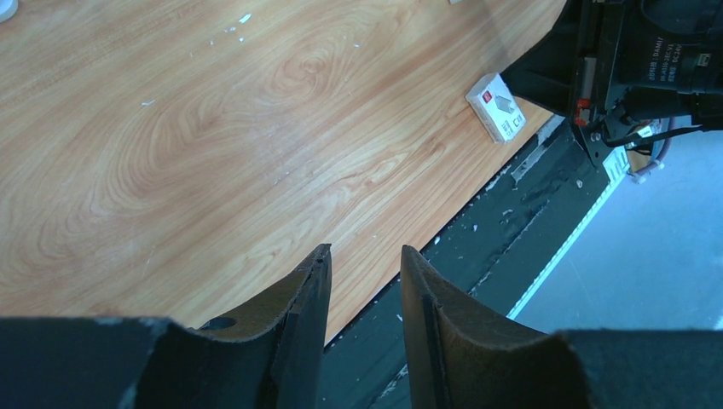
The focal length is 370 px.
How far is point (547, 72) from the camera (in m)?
0.28
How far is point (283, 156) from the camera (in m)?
0.25
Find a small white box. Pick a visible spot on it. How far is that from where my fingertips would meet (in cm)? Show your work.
Where the fingertips would meet: pixel (364, 251), depth ≈ 14.9 cm
Small white box: pixel (490, 98), depth ≈ 31.1 cm
Forward = object depth − fingertip depth = 31.1 − 14.9 = 16.2 cm
Right of the fingertips ≈ 10.5 cm
Down from the fingertips ≈ -11.0 cm
Distance = √(forward² + right² + down²) = √(16.2² + 10.5² + (-11.0)²) = 22.2 cm
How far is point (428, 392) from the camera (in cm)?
8.0
